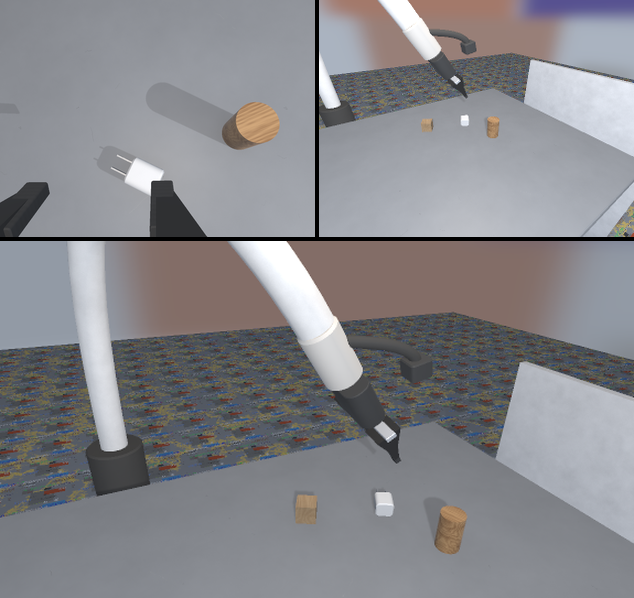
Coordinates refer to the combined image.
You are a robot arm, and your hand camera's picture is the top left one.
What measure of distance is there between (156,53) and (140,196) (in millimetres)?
156

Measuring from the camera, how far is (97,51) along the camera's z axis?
0.816 ft

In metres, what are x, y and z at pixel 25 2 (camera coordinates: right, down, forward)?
(-0.173, -0.152, 0.276)

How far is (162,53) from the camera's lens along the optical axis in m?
0.241

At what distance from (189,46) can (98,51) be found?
107 mm

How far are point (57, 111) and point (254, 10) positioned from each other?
0.254 metres

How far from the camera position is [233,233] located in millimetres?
190

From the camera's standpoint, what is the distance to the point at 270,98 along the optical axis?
21.8cm

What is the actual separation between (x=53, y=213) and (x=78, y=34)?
202 mm

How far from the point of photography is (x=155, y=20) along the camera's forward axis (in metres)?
0.252

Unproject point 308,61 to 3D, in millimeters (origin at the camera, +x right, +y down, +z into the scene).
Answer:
(161, -61, 224)

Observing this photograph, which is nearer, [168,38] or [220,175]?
[220,175]

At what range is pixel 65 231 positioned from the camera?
0.203 m

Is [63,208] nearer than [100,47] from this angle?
Yes

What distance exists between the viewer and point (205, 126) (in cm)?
21.6

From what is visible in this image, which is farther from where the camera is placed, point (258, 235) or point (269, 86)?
point (269, 86)

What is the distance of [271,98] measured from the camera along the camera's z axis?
8.56 inches
